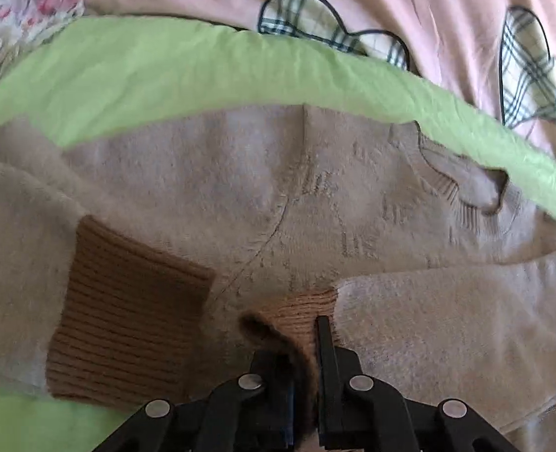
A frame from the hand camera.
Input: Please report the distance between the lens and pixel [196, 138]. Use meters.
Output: 0.188
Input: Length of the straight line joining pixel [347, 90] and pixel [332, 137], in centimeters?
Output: 11.1
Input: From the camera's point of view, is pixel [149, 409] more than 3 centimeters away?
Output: Yes.
